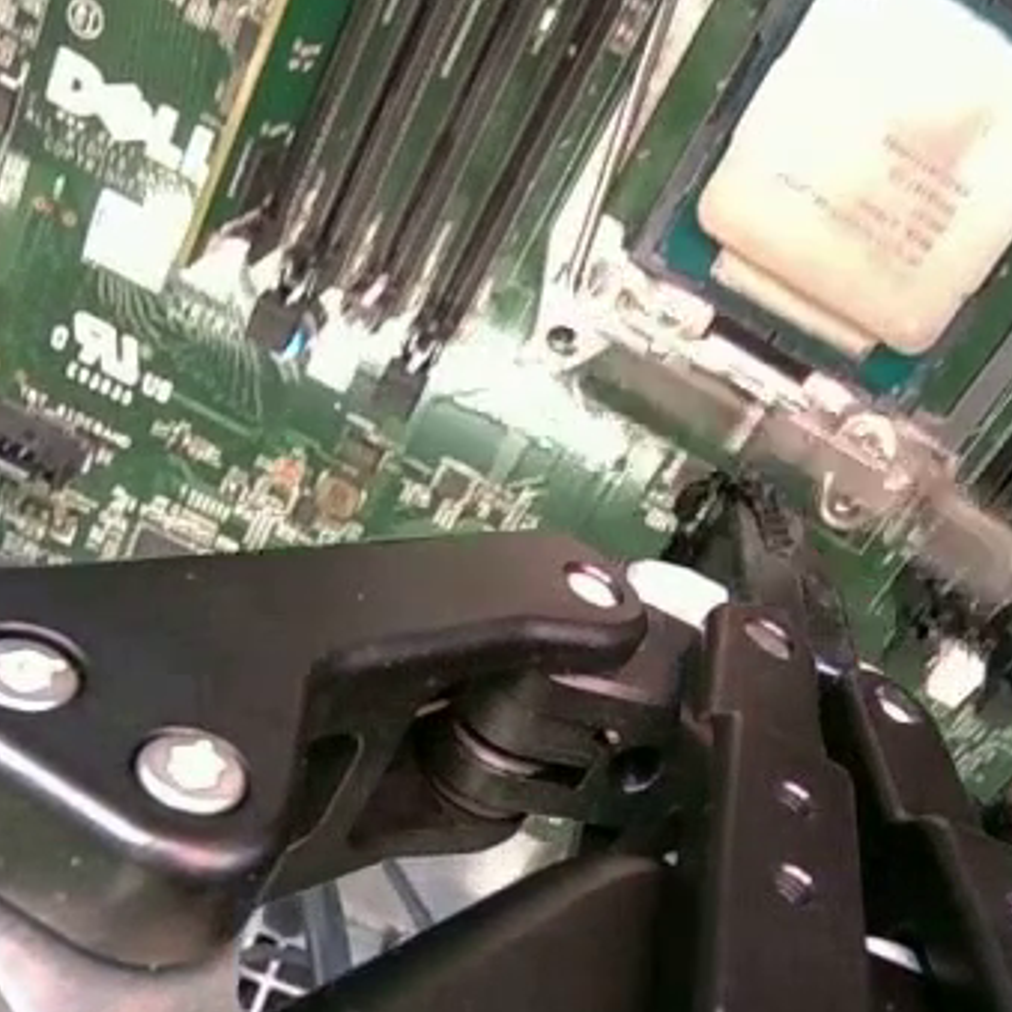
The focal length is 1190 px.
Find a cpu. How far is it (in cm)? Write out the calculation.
Location: (906, 159)
Endpoints: (760, 87), (1005, 247)
Apparent size = sqrt((1005 - 760)^2 + (247 - 87)^2) = 293 px
Physical size: about 4.3 cm
Depth = focal length * physical size / apparent size = 1190 * 4.3 / 293 = 17.5 cm
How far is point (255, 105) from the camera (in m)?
0.15
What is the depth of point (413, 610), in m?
0.10
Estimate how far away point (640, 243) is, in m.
0.18
